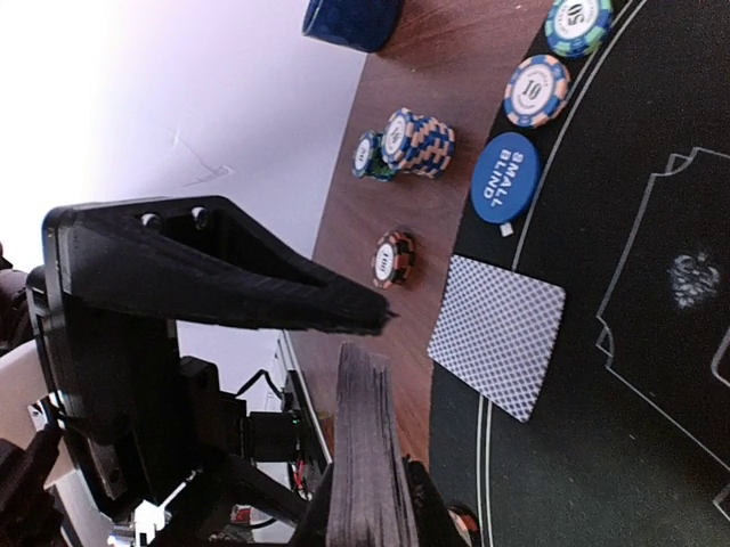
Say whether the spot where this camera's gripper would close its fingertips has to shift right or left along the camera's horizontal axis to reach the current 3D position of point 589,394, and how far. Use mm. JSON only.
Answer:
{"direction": "right", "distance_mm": 83}

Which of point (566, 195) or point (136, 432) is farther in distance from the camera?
point (566, 195)

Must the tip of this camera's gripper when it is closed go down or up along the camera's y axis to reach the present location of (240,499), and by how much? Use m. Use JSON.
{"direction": "down", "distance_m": 0.045}

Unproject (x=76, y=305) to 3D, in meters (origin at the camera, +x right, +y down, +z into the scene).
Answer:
(-0.076, 0.009, 0.080)

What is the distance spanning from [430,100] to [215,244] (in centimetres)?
21.9

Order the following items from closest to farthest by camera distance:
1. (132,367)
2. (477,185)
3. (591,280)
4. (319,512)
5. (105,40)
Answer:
(319,512)
(132,367)
(591,280)
(477,185)
(105,40)

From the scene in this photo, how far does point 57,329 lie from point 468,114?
239 mm

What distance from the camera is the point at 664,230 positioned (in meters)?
0.107

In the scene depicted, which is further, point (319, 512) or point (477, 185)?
point (477, 185)

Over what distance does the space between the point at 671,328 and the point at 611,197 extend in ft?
0.184

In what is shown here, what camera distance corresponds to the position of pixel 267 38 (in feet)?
1.397

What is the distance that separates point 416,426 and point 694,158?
21.3 cm

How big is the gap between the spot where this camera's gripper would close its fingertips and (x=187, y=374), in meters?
0.084

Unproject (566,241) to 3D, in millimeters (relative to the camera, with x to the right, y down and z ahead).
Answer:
(83, -12, 150)

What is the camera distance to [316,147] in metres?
0.507

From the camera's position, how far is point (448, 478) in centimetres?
19.3

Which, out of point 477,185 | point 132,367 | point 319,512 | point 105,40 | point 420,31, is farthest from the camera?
point 105,40

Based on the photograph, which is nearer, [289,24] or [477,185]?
[477,185]

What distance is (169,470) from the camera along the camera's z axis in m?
0.127

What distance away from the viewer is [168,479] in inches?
4.94

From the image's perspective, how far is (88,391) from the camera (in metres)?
0.085

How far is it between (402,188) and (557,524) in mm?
249

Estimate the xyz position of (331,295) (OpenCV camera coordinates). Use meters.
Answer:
(-0.009, 0.006, 0.087)

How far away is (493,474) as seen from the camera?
0.164 meters

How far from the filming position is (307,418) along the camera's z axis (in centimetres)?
42.4

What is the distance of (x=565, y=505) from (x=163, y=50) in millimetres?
578

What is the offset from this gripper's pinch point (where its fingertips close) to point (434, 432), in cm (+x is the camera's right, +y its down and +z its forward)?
(3.6, 4.1, 12.1)
